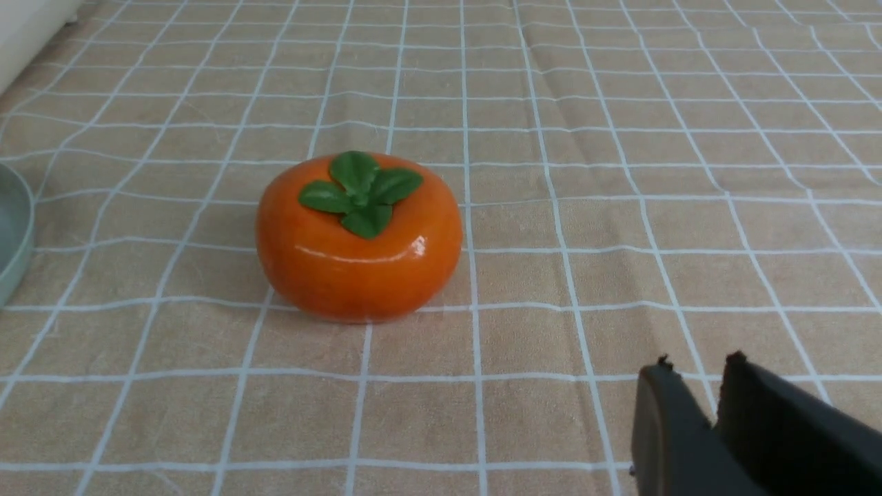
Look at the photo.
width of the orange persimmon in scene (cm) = 8.7
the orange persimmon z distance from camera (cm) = 25.0
